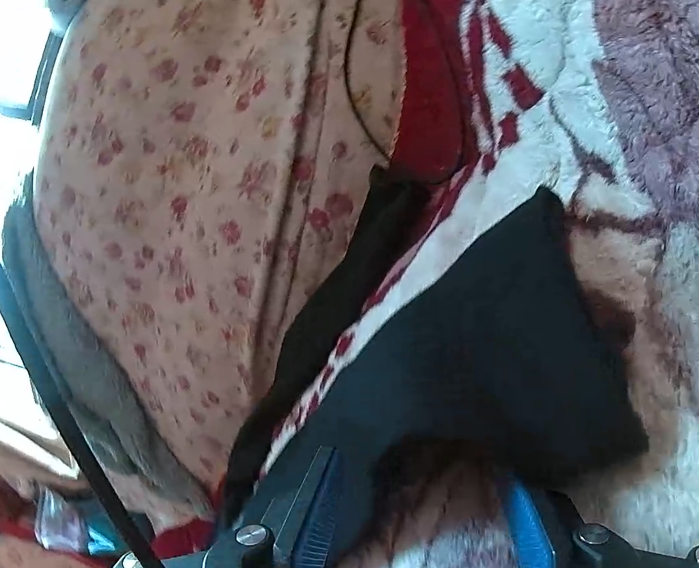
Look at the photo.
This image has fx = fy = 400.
Q: Estimate the camera's range to point x=400, y=114. Measure in cm. Write numbers in words.
A: Thirty-one centimetres.
Q: What is the distance between point x=450, y=457 and point x=400, y=114, measured point to point? Measure in cm. Write numbers in words.
A: Twenty-seven centimetres.
Q: Which is nearer to us in this shot, point x=450, y=457 or point x=129, y=179?
A: Point x=450, y=457.
Q: Given point x=642, y=368 and point x=114, y=107, return the one closer to the camera.
A: Point x=642, y=368.
